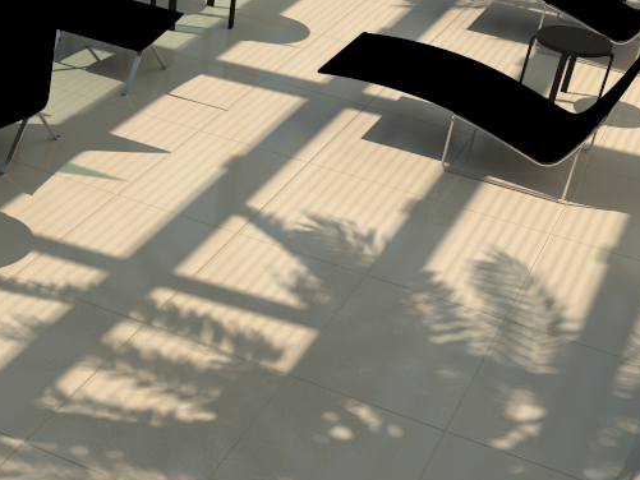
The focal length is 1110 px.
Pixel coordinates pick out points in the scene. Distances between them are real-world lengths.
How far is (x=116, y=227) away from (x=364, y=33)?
2.88 metres

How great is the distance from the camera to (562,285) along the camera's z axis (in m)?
6.72

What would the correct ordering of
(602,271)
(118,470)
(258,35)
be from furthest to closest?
1. (258,35)
2. (602,271)
3. (118,470)

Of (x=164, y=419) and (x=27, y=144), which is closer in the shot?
(x=164, y=419)

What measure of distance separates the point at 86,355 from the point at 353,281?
66.7 inches

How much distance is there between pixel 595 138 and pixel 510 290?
8.08ft

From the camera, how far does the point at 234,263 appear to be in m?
6.42

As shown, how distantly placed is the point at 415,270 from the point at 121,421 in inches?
88.8

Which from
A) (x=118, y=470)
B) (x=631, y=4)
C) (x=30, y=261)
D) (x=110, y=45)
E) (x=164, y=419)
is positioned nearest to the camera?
(x=118, y=470)

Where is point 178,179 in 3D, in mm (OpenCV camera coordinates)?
(-907, -383, 7214)

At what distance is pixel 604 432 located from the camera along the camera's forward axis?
5.54 metres

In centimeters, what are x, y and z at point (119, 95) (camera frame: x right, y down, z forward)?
(-145, -104, 821)

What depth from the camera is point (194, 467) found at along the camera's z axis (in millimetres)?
4854

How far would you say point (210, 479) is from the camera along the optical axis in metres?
4.81

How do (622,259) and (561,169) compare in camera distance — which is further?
(561,169)

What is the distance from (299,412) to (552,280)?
6.96 ft

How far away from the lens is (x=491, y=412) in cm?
554

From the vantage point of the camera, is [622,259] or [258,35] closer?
[622,259]

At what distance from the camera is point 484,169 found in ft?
26.1

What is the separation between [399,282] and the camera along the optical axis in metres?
6.49

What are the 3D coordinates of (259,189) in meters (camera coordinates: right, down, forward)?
(-0.39, -0.31, 7.24)

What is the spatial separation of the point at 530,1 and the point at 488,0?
42cm

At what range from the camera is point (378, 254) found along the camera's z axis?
22.1ft
